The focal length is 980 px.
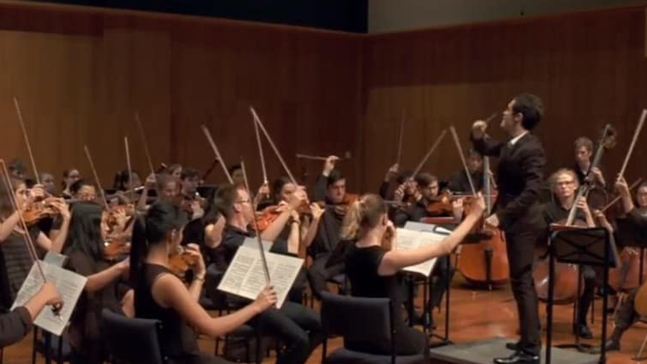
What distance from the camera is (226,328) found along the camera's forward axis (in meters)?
4.24

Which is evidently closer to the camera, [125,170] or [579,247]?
[579,247]

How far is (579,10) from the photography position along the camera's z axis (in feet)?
46.6

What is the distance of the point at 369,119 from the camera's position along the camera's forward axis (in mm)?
17274

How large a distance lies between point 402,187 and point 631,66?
5.49m

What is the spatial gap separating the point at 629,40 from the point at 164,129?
6693 mm

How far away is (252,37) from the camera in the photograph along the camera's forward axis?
51.9 feet

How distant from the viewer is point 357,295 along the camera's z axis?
520 centimetres

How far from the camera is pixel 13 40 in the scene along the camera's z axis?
43.5 feet

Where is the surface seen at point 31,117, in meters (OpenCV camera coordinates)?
(-4.07, -0.91, 13.46)

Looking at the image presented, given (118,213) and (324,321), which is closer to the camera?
(324,321)

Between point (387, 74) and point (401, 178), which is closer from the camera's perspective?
point (401, 178)

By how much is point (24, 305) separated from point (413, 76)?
13.1 m

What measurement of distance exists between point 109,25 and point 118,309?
30.0 ft

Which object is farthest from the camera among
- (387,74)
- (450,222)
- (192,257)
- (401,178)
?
(387,74)

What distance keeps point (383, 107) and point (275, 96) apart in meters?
2.01

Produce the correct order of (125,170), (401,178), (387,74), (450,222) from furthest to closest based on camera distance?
(387,74) > (125,170) > (401,178) > (450,222)

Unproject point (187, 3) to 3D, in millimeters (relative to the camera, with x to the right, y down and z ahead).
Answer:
(-2030, -2649, 14545)

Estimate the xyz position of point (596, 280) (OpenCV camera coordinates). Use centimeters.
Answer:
(214, 78, 788)

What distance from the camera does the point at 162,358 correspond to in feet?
13.9

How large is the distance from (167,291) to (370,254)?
4.19ft

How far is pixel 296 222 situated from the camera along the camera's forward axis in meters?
6.38

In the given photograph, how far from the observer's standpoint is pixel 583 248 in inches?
237
